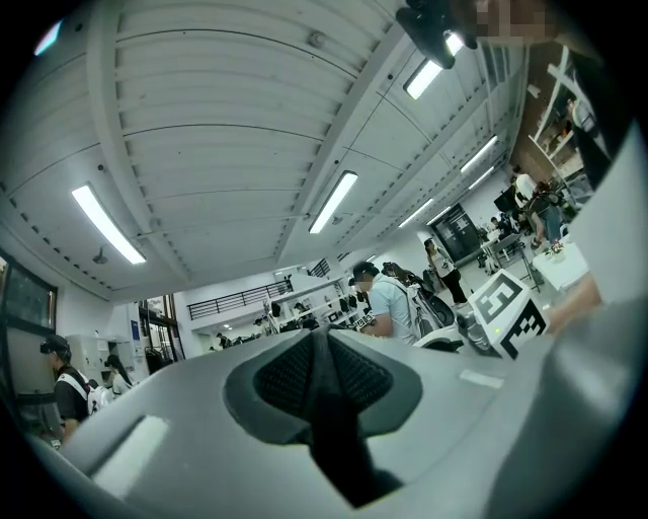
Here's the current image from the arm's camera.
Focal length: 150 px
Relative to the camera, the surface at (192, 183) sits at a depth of 1.2 meters.
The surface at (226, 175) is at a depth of 1.4 meters.
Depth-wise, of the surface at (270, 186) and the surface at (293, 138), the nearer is the surface at (293, 138).
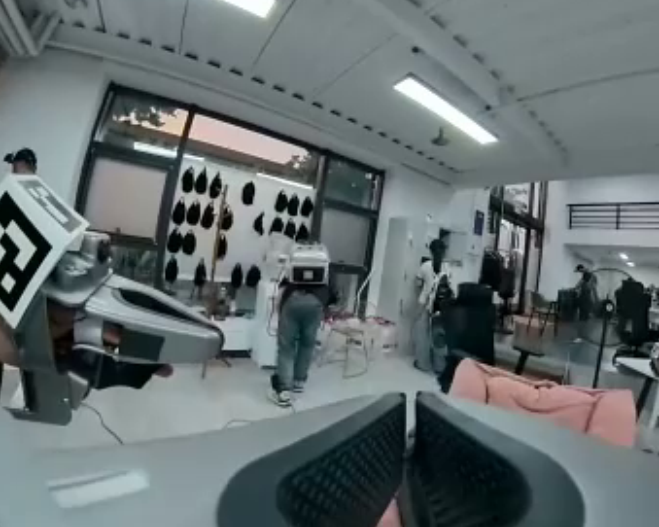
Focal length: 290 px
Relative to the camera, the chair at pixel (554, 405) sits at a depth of 0.7 meters.
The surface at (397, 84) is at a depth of 2.0 meters.
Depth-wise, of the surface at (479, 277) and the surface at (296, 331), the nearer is the surface at (296, 331).
